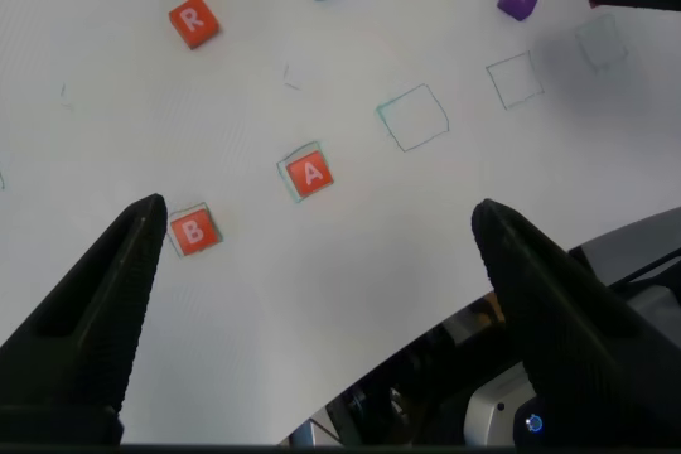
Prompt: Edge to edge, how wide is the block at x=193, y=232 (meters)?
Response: 0.035 meters

